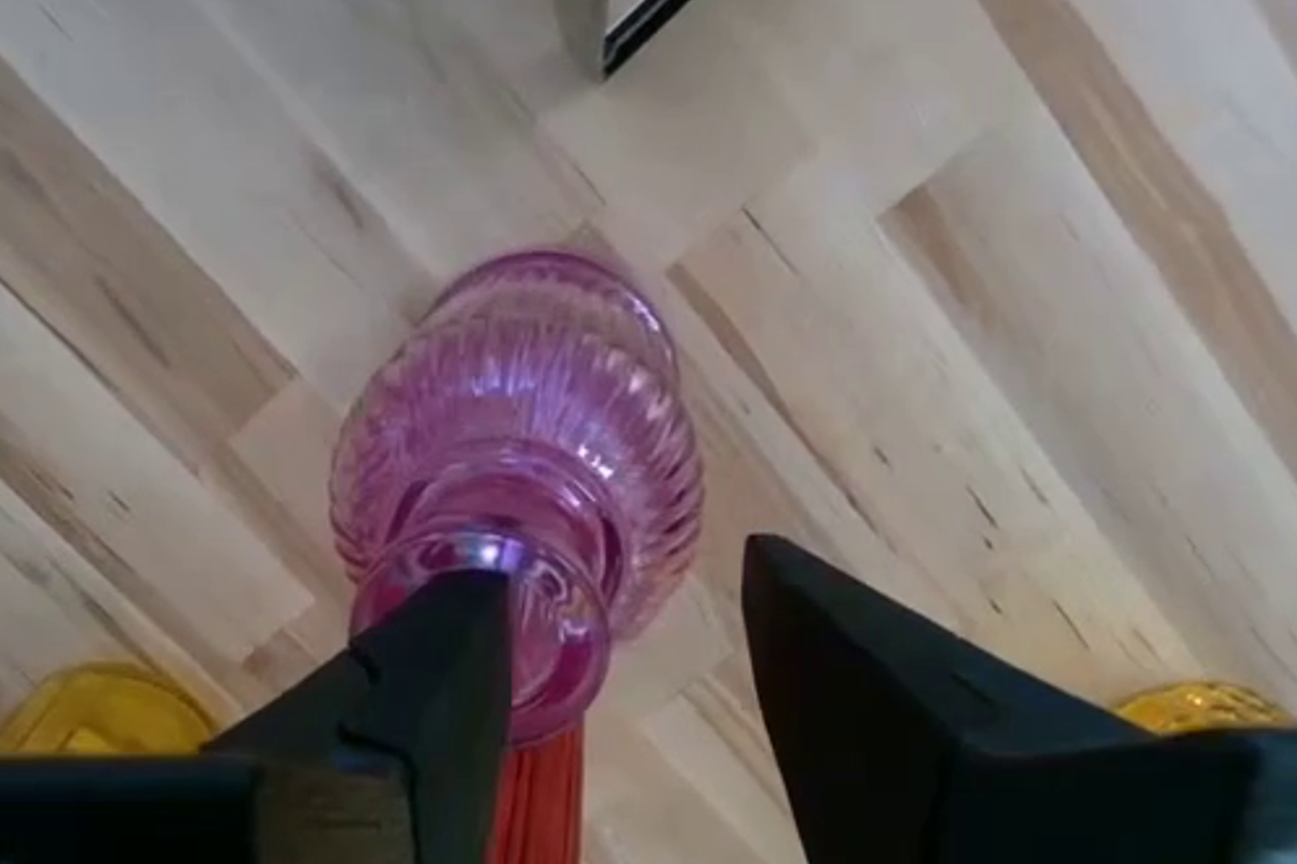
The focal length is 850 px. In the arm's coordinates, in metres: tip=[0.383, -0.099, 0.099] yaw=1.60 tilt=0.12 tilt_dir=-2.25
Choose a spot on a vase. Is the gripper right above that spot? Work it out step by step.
Vase: at (512, 492)
Spot straight below the gripper: (633, 540)
Error right in the image ≈ -0.016 m
Error up in the image ≈ 0.008 m
Image right, in the arm's axes = (cos(yaw), sin(yaw)) = (cos(1.60), sin(1.60)) = (-0.029, 1.000)
Image up, in the arm's axes = (-sin(yaw), cos(yaw)) = (-1.000, -0.029)
Move = error right × image right + error up × image up = -0.016 × (-0.029, 1.000) + 0.008 × (-1.000, -0.029) = (-0.008, -0.016) m
Goal = tip + move = (0.383, -0.099) + (-0.008, -0.016) = (0.375, -0.115) m
Length of the move = √((-0.008)² + (-0.016)²) = 0.018 m
Lined up (within 0.02 m)? 0.018 < 0.02, so yes
